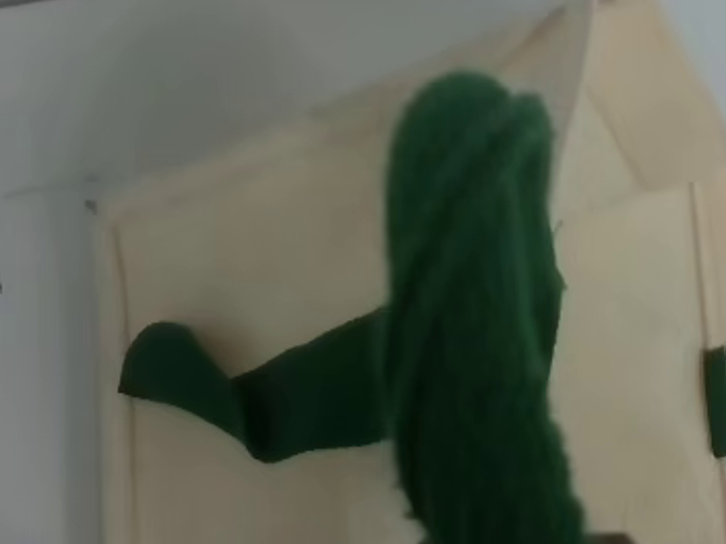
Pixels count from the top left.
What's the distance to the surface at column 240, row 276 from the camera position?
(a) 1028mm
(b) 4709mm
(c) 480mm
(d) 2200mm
(c)
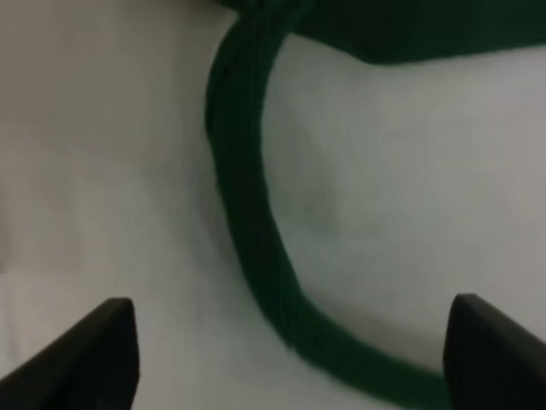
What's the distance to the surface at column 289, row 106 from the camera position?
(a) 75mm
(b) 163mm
(b)
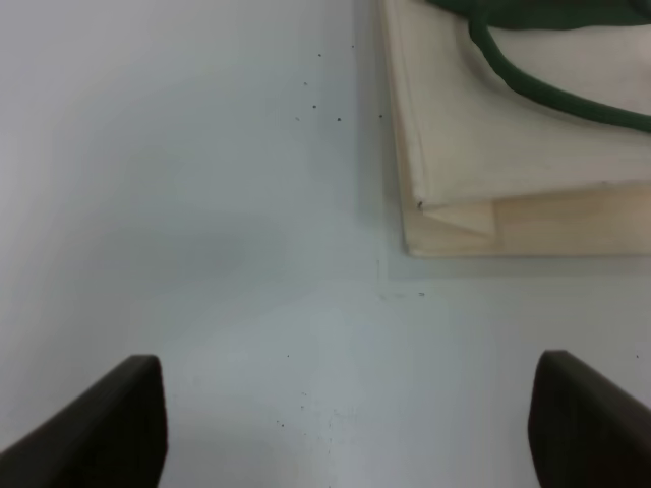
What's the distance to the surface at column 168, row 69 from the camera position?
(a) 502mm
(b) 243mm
(a)
